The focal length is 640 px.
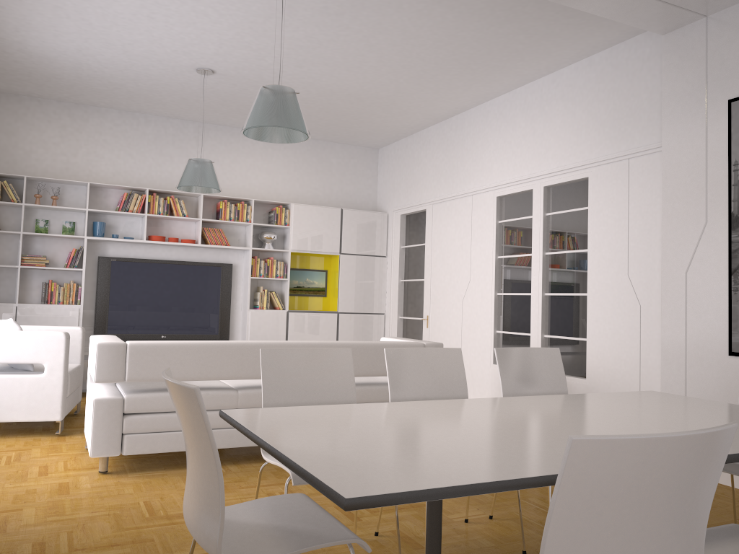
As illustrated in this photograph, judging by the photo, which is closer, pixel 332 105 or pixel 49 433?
pixel 49 433

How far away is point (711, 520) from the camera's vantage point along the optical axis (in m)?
3.59

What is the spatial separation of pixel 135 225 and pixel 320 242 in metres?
2.41

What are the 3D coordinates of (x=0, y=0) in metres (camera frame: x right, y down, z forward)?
(-2.98, -2.13, 5.17)

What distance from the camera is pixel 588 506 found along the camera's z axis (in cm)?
123

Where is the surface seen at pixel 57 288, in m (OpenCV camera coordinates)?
(-3.64, 0.29, 7.45)

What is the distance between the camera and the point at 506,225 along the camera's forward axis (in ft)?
22.8

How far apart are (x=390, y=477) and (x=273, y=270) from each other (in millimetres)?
7190

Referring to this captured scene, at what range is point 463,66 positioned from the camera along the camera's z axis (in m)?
6.28

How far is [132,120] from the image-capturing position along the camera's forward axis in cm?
822

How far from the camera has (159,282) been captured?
8.12 metres

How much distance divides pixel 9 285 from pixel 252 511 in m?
6.60

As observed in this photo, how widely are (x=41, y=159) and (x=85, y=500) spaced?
17.8 feet

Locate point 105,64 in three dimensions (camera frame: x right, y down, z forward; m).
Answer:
(-2.70, -2.04, 6.54)

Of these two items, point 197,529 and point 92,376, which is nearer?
point 197,529

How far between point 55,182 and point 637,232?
644 cm

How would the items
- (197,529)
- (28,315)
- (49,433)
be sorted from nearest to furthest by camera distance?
(197,529), (49,433), (28,315)

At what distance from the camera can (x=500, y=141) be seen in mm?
7065

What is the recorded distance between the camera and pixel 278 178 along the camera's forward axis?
906 centimetres

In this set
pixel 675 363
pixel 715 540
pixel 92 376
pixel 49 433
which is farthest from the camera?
pixel 49 433

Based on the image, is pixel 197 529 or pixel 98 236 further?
pixel 98 236

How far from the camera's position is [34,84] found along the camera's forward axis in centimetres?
723

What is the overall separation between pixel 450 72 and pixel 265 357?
14.4ft
